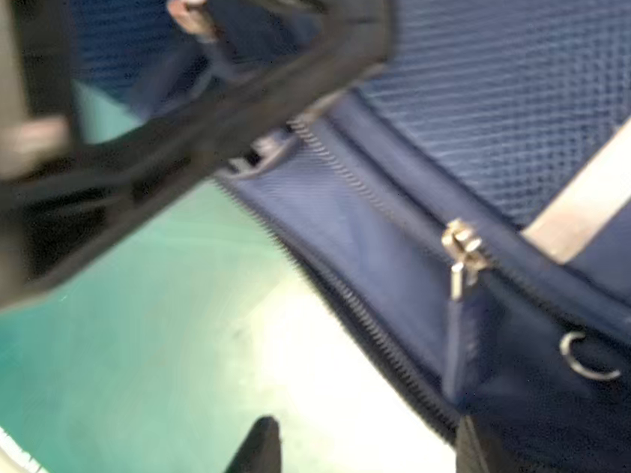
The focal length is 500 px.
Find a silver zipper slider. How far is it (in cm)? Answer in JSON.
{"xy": [460, 237], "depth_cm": 11.9}
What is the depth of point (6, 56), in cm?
6.1
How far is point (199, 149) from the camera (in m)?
0.083
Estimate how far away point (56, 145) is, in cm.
6.7
